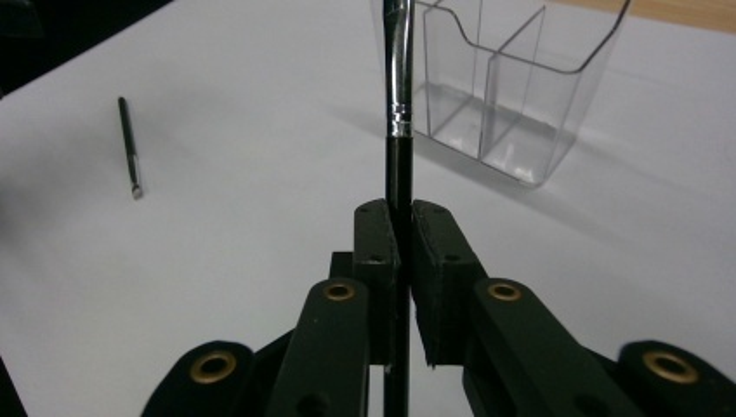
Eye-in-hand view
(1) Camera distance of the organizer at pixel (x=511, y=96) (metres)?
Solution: 0.198
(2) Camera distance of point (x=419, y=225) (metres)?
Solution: 0.087
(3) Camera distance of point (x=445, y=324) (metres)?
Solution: 0.076
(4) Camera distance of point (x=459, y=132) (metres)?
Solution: 0.248
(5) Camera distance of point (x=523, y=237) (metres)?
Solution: 0.220
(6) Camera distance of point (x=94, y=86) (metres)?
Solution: 0.403
